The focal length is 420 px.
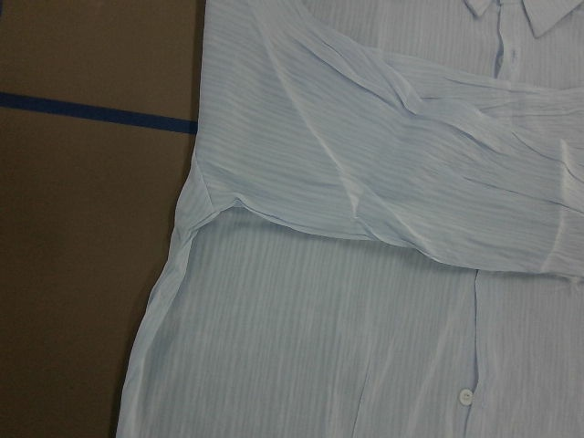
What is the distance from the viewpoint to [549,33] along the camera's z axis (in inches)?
15.69

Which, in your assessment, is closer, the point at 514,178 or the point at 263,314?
the point at 263,314

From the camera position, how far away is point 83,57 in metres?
0.296

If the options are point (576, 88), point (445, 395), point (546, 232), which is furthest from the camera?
point (576, 88)

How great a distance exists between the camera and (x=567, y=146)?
0.384 metres

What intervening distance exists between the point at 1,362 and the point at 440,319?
0.306m

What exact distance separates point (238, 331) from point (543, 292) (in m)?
0.259

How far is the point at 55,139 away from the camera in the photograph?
28.5 centimetres

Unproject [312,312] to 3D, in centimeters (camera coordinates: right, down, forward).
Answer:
(1.5, 6.7, 31.1)

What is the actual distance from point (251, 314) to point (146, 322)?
2.77 inches

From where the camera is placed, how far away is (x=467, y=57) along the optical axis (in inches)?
14.64

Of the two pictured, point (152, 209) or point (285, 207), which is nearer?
point (152, 209)

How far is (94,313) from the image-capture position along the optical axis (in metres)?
0.278

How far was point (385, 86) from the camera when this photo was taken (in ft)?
1.143

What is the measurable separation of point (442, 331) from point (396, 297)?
4.7cm

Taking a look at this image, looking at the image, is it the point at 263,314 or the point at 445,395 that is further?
the point at 445,395

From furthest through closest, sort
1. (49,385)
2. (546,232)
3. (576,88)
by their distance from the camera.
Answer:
(576,88)
(546,232)
(49,385)

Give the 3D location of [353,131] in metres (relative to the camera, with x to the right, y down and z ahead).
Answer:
(0.048, -0.071, 0.336)

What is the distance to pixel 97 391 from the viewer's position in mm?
273

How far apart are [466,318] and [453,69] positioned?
0.693 feet

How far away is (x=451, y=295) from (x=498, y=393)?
87mm

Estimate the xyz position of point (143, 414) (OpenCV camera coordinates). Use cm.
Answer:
(-9.7, 12.6, 27.6)

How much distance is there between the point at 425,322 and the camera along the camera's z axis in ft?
1.085
